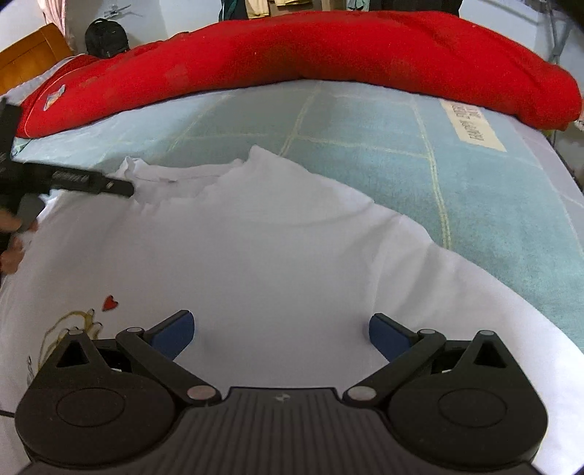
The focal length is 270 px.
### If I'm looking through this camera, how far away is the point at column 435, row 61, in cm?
roughly 29.2 centimeters

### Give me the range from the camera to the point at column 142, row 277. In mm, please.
roughly 177 millimeters

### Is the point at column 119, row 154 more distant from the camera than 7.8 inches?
yep

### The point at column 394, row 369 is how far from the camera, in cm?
roughly 6.6 centimeters

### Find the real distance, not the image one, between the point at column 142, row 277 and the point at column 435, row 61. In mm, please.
roughly 470 millimeters

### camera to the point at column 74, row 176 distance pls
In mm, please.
roughly 186 millimeters

